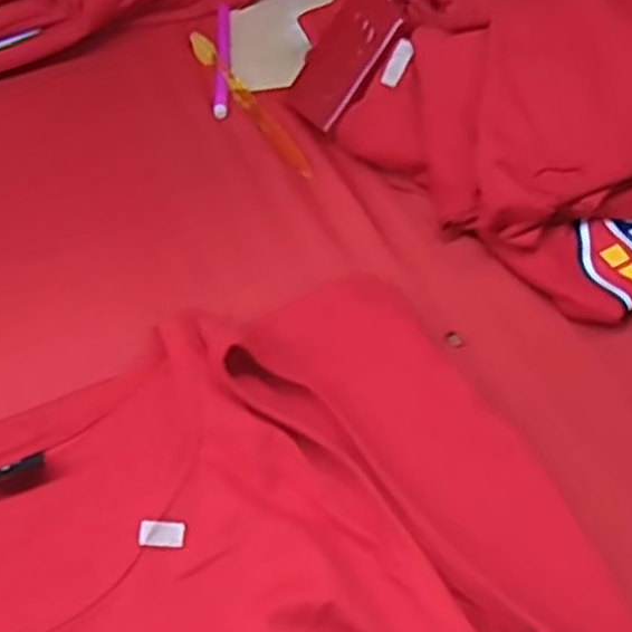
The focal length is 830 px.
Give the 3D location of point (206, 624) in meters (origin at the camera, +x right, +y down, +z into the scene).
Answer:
(-0.056, 0.156, 0.419)

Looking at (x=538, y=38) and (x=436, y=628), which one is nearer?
(x=436, y=628)

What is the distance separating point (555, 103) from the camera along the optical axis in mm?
524

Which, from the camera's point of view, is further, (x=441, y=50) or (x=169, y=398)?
(x=441, y=50)

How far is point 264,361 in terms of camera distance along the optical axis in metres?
0.48

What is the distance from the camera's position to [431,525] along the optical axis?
431 mm

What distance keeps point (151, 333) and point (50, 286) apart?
9.5 cm

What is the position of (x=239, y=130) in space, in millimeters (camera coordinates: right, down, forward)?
(-58, -141, 632)

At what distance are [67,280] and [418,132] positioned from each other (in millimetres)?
258

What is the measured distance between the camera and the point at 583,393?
492mm

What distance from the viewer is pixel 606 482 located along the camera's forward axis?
46.2 centimetres

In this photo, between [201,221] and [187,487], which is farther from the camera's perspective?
[201,221]

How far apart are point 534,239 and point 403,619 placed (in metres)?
0.25

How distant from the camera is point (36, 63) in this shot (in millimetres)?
689

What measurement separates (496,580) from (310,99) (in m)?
0.37

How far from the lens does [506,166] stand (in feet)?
1.70

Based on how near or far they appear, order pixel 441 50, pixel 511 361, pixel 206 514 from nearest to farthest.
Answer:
pixel 206 514 → pixel 511 361 → pixel 441 50

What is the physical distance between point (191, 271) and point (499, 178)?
0.686 ft

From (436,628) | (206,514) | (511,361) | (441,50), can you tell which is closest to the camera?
(436,628)

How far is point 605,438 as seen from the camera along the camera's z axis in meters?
0.48

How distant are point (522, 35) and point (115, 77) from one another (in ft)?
1.09

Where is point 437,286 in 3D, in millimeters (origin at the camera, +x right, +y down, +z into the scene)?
(79, -19, 539)

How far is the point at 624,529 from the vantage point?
1.453 feet
